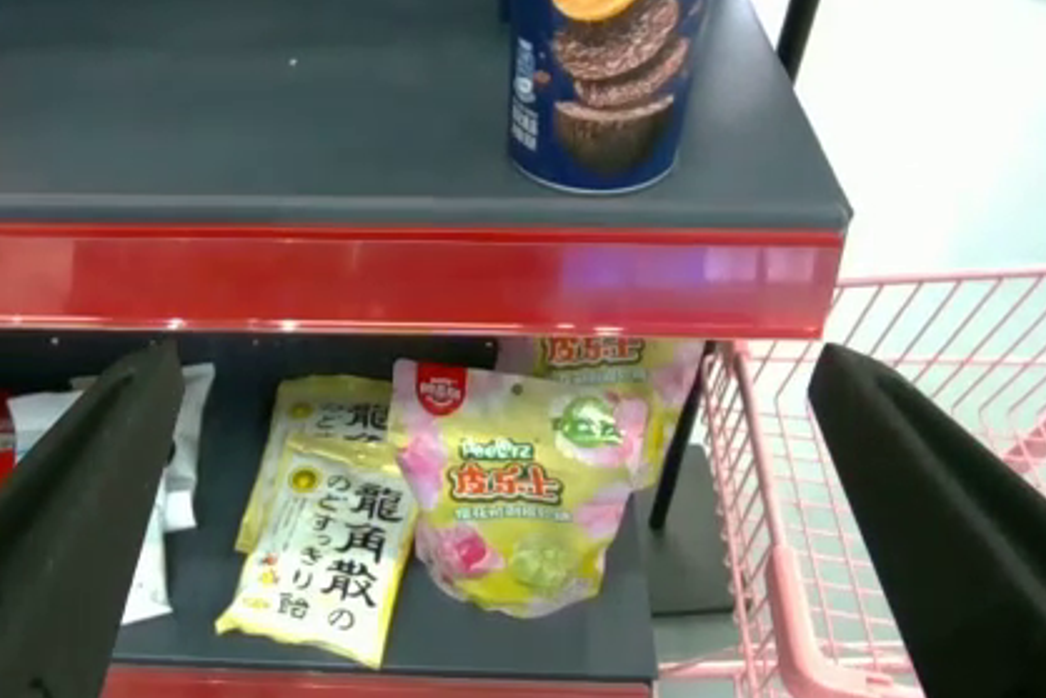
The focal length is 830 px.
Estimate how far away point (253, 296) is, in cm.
31.0
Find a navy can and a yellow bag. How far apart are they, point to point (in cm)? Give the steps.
Navy can: at (601, 1), depth ≈ 24.9 cm
Yellow bag: at (319, 584), depth ≈ 63.2 cm
Offset in the image plane ≈ 29.5 cm
Depth offset = 63.2 - 24.9 = 38.3 cm
Distance = sqrt(offset in the image plane^2 + depth offset^2) = sqrt(29.5^2 + 38.3^2) = 48.3 cm
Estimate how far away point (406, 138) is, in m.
0.330
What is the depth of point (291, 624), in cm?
61.7
